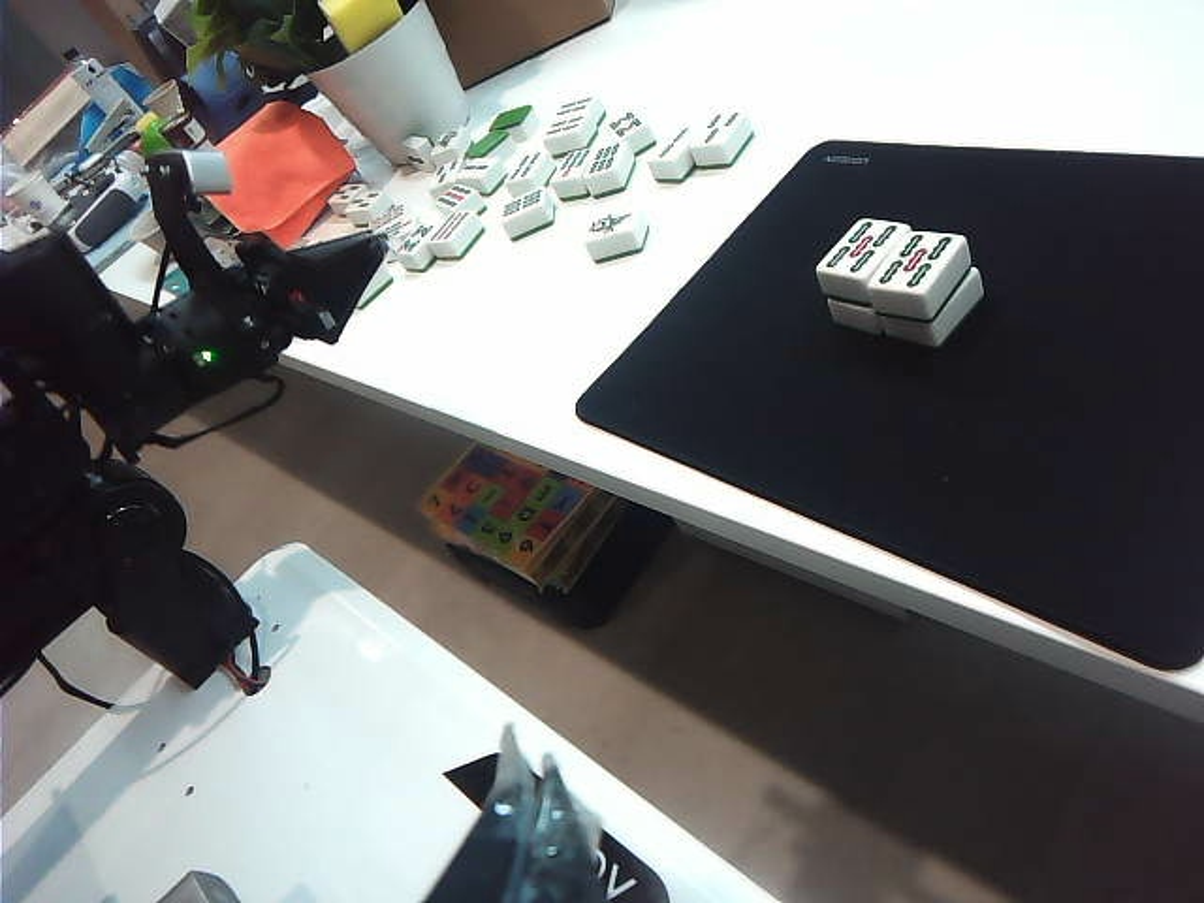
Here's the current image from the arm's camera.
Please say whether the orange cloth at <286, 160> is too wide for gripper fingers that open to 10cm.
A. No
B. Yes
B. Yes
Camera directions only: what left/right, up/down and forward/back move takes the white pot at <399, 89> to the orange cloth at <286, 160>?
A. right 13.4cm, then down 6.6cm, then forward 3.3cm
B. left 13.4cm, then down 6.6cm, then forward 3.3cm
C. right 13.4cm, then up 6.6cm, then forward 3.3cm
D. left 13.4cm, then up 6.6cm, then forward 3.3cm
B. left 13.4cm, then down 6.6cm, then forward 3.3cm
